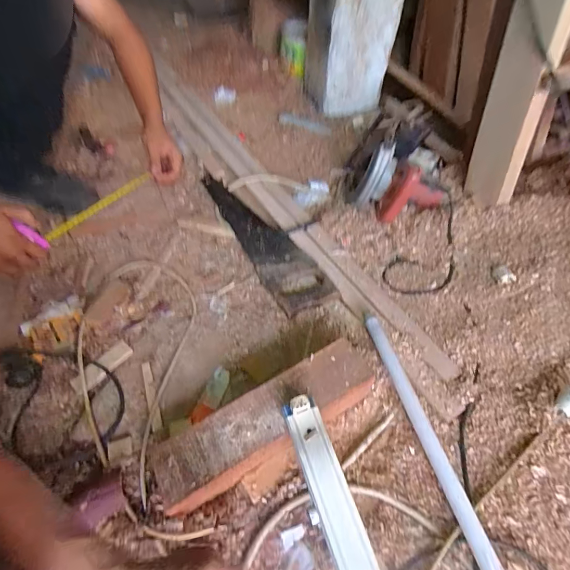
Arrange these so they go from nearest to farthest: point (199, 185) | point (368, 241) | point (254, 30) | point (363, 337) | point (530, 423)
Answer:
point (530, 423) < point (363, 337) < point (368, 241) < point (199, 185) < point (254, 30)

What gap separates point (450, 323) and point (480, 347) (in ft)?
0.21

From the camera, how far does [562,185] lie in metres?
0.94

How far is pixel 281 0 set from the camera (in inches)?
53.39

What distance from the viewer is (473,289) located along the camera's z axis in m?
0.76

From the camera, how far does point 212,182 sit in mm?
1076

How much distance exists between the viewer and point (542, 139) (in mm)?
1060

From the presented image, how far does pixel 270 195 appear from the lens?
104.3cm

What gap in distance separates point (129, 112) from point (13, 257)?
0.98 metres

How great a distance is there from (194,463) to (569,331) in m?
0.68

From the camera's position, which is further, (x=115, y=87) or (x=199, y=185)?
(x=115, y=87)

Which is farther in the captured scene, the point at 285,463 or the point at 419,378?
the point at 419,378

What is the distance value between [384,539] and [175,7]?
2.71 m

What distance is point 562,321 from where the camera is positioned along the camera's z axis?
0.69 meters

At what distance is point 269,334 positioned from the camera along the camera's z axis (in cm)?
72.9

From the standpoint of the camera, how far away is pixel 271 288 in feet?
2.53

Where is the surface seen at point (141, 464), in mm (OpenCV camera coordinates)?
(-213, 266, 554)

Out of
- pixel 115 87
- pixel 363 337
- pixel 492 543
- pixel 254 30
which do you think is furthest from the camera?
pixel 254 30

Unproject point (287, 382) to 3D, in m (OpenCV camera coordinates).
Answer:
(0.004, 0.150, 0.576)

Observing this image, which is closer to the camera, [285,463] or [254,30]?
[285,463]

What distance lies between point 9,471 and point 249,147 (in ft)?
3.71

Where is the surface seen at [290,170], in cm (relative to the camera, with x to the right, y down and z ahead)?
(1.8, -37.7, 123.1)

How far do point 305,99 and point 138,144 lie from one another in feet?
2.05
